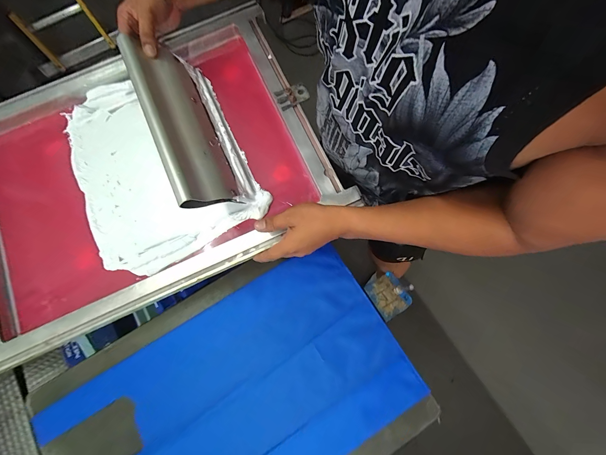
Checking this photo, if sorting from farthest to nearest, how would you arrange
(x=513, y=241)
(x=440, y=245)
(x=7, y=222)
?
(x=7, y=222)
(x=440, y=245)
(x=513, y=241)

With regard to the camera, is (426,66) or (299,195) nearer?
(426,66)

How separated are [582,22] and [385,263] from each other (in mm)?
740

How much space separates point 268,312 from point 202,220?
209 mm

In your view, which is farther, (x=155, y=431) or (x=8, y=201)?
(x=8, y=201)

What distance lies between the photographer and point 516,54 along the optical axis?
15.3cm

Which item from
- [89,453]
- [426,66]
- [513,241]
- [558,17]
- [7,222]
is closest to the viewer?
[558,17]

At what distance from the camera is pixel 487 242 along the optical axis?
317 millimetres

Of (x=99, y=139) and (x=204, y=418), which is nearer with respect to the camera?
(x=204, y=418)

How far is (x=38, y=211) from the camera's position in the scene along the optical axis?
1.820 feet

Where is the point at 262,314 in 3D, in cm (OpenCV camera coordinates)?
(-7.6, 16.4, 50.1)

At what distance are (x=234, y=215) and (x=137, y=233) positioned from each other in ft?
0.579

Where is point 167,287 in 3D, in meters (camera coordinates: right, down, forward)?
(-0.216, 0.095, 0.424)

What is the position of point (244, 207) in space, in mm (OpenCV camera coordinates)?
(-105, -36, 473)

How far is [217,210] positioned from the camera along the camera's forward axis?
47.2 centimetres

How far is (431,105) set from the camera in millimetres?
209

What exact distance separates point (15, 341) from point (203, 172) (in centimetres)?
39.2

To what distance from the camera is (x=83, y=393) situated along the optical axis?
0.451 m

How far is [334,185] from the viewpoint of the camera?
1.480 ft

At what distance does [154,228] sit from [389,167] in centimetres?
41.0

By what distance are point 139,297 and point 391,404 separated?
446 mm

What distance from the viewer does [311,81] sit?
5.946ft

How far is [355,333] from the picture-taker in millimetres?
483
